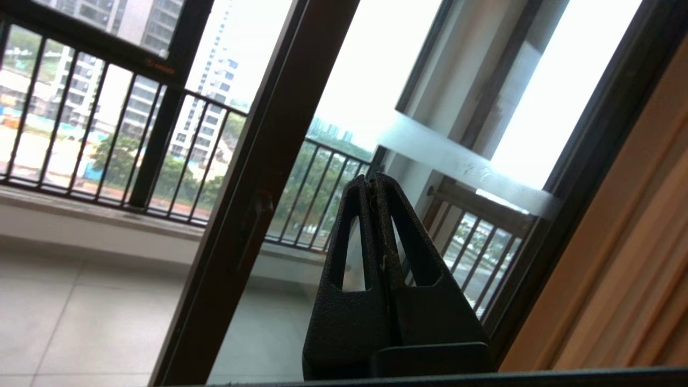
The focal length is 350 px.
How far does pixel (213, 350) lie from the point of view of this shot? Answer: approximately 608 mm
